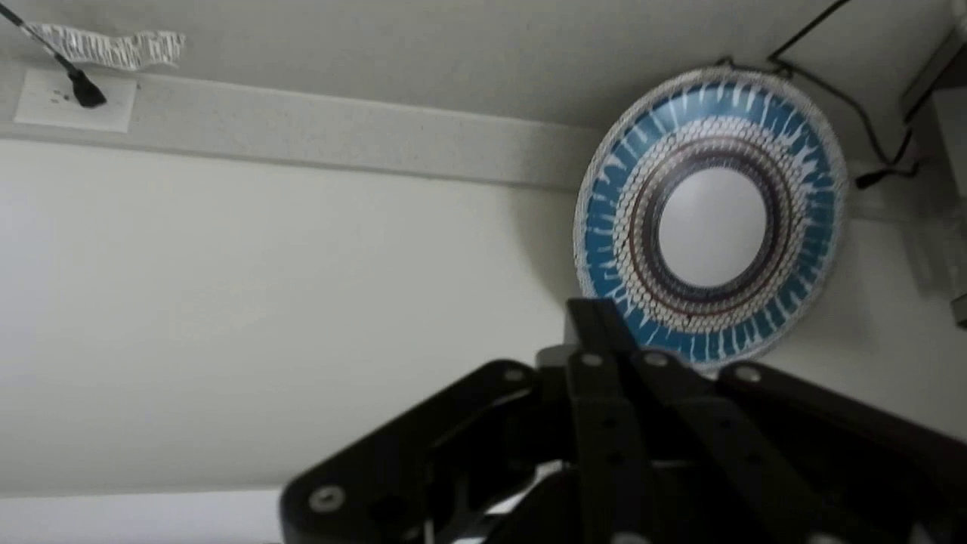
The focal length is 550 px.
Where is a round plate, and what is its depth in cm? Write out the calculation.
Pixel: (713, 197)
Edges: (592, 160), (831, 264)
Size in pixels = √((831 - 592)² + (264 - 160)²) = 261 px
Real size ≈ 31.8 cm
Depth = focal length × real size / size in pixels = 550 × 31.8 / 261 = 67.0 cm
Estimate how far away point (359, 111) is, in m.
0.688
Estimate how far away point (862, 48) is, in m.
0.600
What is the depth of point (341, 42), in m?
0.599
